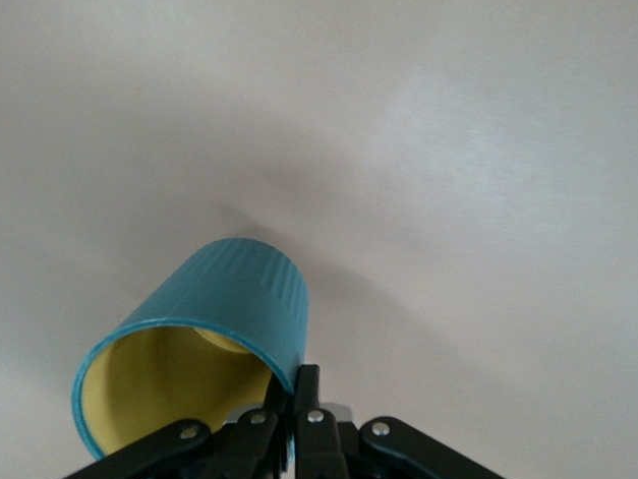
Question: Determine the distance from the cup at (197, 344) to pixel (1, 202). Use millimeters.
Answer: 218mm.

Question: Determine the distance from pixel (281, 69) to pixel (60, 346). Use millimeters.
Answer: 290mm.

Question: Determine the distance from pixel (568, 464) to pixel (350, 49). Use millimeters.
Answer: 350mm.

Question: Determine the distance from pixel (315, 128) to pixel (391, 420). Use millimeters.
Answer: 206mm.

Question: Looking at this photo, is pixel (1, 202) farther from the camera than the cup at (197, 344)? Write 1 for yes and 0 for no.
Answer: 1

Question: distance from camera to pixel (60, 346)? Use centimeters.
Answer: 33.1cm.

